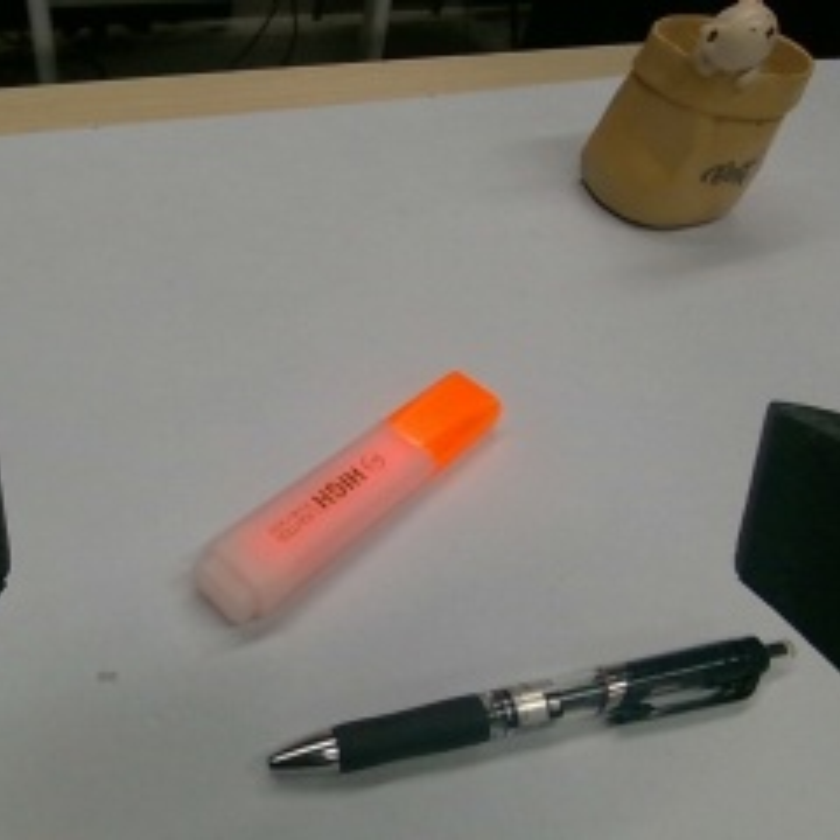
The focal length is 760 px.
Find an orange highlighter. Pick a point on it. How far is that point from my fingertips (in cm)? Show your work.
Where the fingertips would meet: pixel (387, 471), depth ~ 11.4 cm
Orange highlighter: pixel (351, 502), depth ~ 22.1 cm
Forward = object depth - fingertip depth = 22.1 - 11.4 = 10.7 cm
Right of the fingertips ~ -0.1 cm
Down from the fingertips ~ 1.6 cm
Total distance = sqrt(forward**2 + right**2 + down**2) = sqrt(10.7**2 + (-0.1)**2 + 1.6**2) = 10.8 cm
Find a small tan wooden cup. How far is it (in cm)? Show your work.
Location: (691, 120)
Edges: (628, 74), (765, 153)
Apparent size = sqrt((765 - 628)**2 + (153 - 74)**2) = 158 px
Real size ~ 7.5 cm
Depth = focal length * real size / apparent size = 760 * 7.5 / 158 = 36.1 cm
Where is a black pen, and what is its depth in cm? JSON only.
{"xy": [533, 701], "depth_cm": 19.3}
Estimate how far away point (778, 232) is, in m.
0.390
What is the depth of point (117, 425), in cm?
25.0
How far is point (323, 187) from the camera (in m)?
0.367
